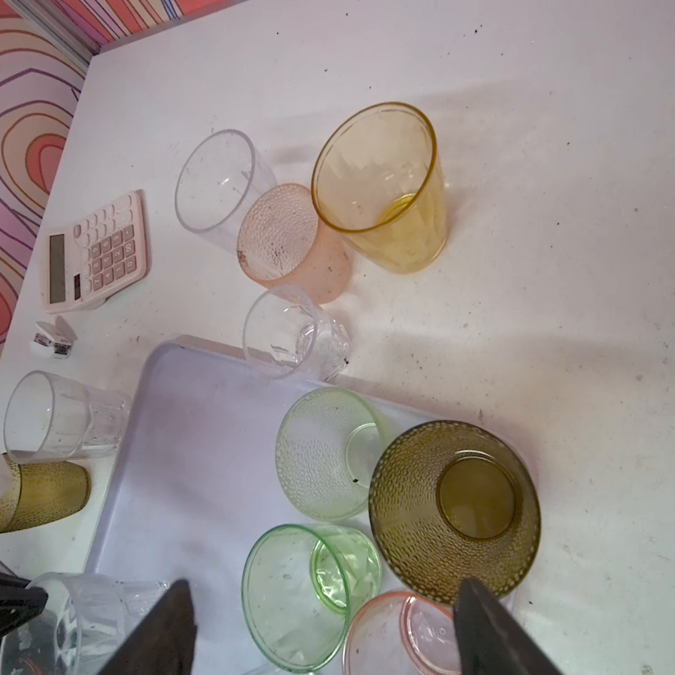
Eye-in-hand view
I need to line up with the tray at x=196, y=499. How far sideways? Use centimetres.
10.9 cm to the left.
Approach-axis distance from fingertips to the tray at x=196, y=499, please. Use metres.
0.232 m.
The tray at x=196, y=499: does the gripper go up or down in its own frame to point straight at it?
Down.
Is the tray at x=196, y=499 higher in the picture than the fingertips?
Yes.
